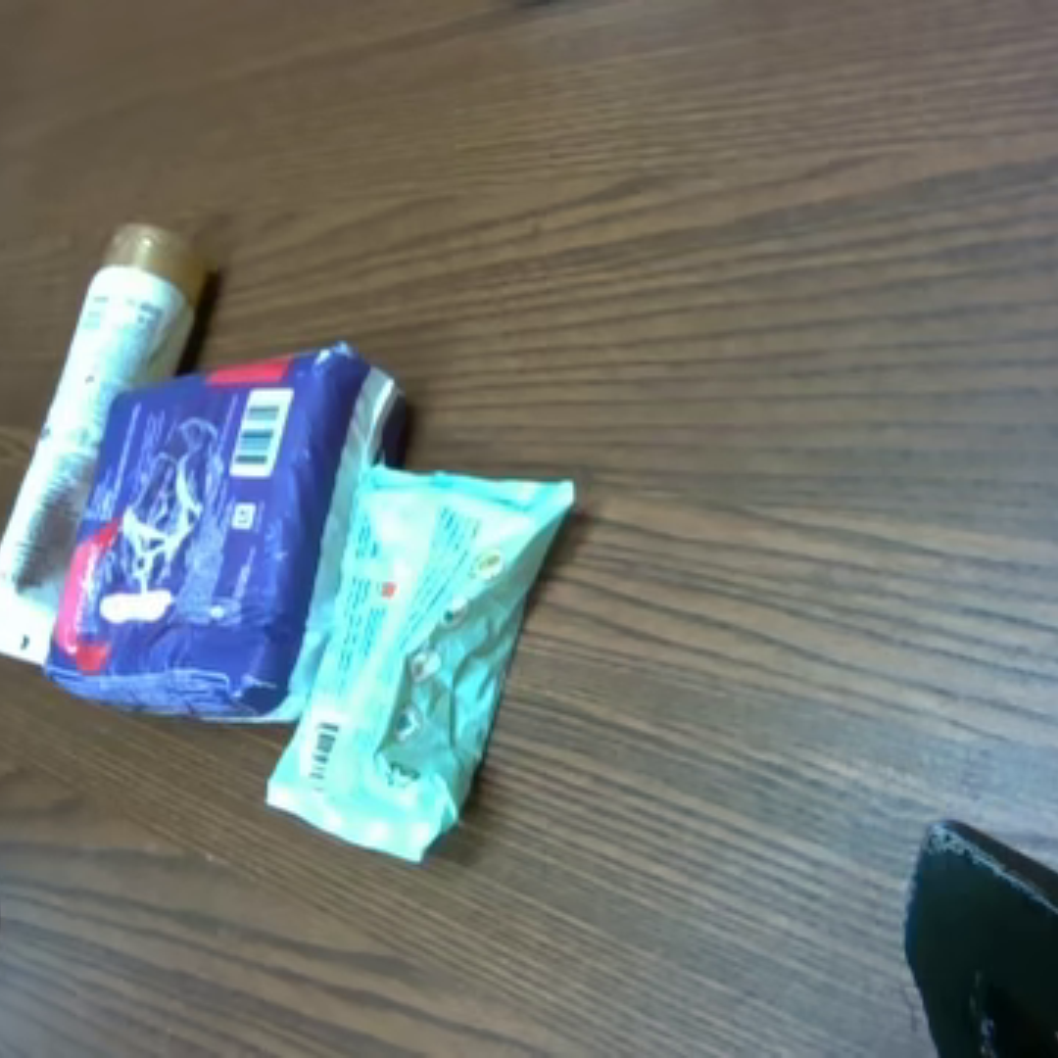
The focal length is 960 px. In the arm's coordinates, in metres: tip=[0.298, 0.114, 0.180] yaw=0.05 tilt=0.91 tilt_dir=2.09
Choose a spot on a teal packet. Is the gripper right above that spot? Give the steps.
Teal packet: at (448, 533)
Spot straight below the gripper: (817, 877)
Offset right in the image: about -0.097 m
Offset up in the image: about 0.105 m
Image right, in the arm's axes = (cos(yaw), sin(yaw)) = (cos(0.05), sin(0.05)) = (0.999, 0.050)
Image up, in the arm's axes = (-sin(yaw), cos(yaw)) = (-0.050, 0.999)
Move = offset right * image right + offset up * image up = -0.097 * (0.999, 0.050) + 0.105 * (-0.050, 0.999) = (-0.102, 0.100) m
Target = tip + move = (0.298, 0.114) + (-0.102, 0.100) = (0.196, 0.214) m
Length of the move = sqrt((-0.102)^2 + 0.100^2) = 0.143 m
Lined up (within 0.02 m)? 0.143 >= 0.02, so no
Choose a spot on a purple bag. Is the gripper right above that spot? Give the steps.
Purple bag: at (239, 445)
Spot straight below the gripper: (817, 877)
Offset right in the image: about -0.166 m
Offset up in the image: about 0.141 m
Image right, in the arm's axes = (cos(yaw), sin(yaw)) = (cos(0.05), sin(0.05)) = (0.999, 0.050)
Image up, in the arm's axes = (-sin(yaw), cos(yaw)) = (-0.050, 0.999)
Move = offset right * image right + offset up * image up = -0.166 * (0.999, 0.050) + 0.141 * (-0.050, 0.999) = (-0.173, 0.133) m
Target = tip + move = (0.298, 0.114) + (-0.173, 0.133) = (0.125, 0.247) m
Length of the move = sqrt((-0.173)^2 + 0.133^2) = 0.218 m
Lined up (within 0.02 m)? 0.218 >= 0.02, so no
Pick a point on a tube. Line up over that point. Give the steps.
Tube: at (148, 280)
Spot straight below the gripper: (817, 877)
Offset right in the image: about -0.245 m
Offset up in the image: about 0.247 m
Image right, in the arm's axes = (cos(yaw), sin(yaw)) = (cos(0.05), sin(0.05)) = (0.999, 0.050)
Image up, in the arm's axes = (-sin(yaw), cos(yaw)) = (-0.050, 0.999)
Move = offset right * image right + offset up * image up = -0.245 * (0.999, 0.050) + 0.247 * (-0.050, 0.999) = (-0.257, 0.235) m
Target = tip + move = (0.298, 0.114) + (-0.257, 0.235) = (0.041, 0.349) m
Length of the move = sqrt((-0.257)^2 + 0.235^2) = 0.348 m
Lined up before the move (within 0.02 m)? 0.348 >= 0.02, so no
